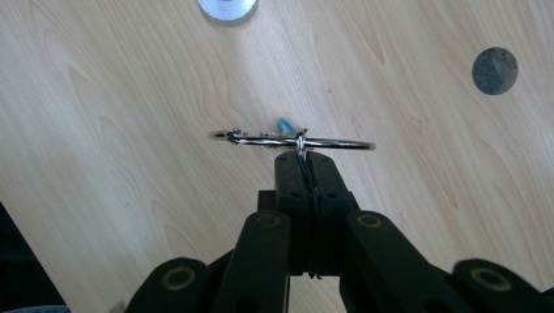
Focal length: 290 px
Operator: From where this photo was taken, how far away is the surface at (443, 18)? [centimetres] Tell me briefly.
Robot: That's 28.9 centimetres.
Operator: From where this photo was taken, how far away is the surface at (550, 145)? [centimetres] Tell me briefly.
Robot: That's 30.7 centimetres.
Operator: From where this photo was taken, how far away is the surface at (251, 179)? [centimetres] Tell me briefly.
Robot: That's 29.3 centimetres.
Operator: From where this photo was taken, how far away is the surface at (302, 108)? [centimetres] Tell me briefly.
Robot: That's 28.9 centimetres.
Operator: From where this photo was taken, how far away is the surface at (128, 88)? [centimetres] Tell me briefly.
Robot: That's 27.8 centimetres.
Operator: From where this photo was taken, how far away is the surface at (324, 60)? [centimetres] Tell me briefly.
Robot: That's 28.6 centimetres.
